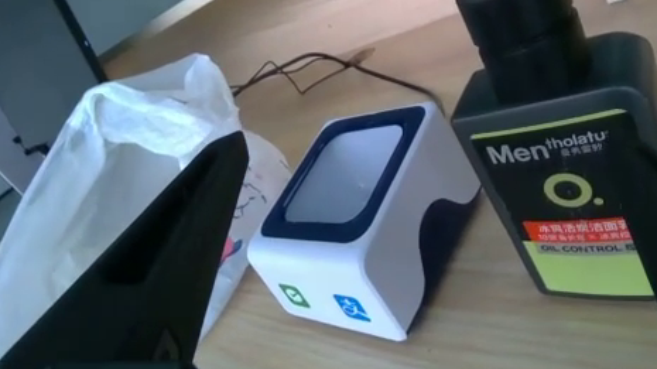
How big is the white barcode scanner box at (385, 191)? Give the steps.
Real span ≈ 13.3 cm
Edges: (311, 319), (435, 106)
Span in pixels = √((435 − 311)² + (319 − 106)²) = 246 px
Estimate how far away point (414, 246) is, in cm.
22.3
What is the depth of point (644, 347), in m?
0.168
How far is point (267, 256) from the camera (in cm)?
24.3
